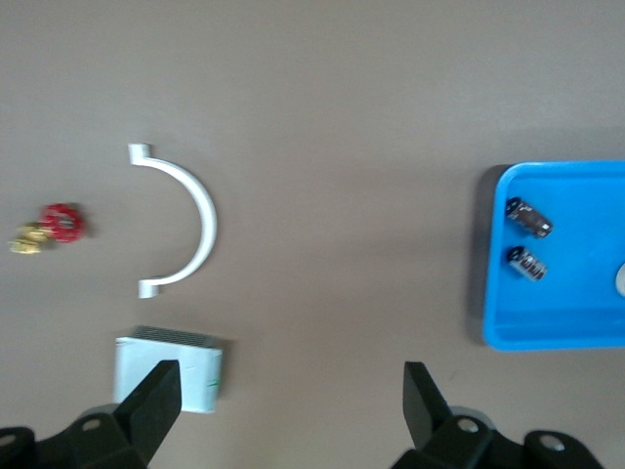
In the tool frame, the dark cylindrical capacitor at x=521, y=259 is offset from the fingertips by 29 centimetres right, 0 centimetres up and 34 centimetres forward.
